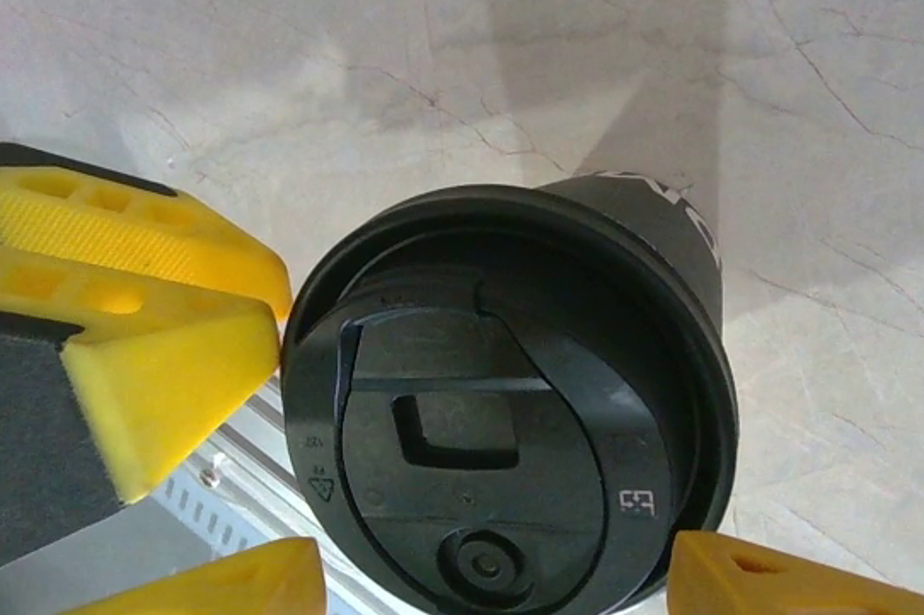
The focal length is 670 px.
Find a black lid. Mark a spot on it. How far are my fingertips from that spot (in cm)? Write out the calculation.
Where the fingertips would meet: at (493, 573), depth ≈ 9.3 cm
Black lid: at (493, 404), depth ≈ 10.7 cm
Forward = object depth − fingertip depth = 10.7 − 9.3 = 1.4 cm
Right of the fingertips ≈ 0.0 cm
Down from the fingertips ≈ -2.2 cm
Straight-line distance = √(forward² + right² + down²) = √(1.4² + 0.0² + (-2.2)²) = 2.6 cm
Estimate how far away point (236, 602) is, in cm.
7.2
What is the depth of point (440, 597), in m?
0.130
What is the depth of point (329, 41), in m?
0.241
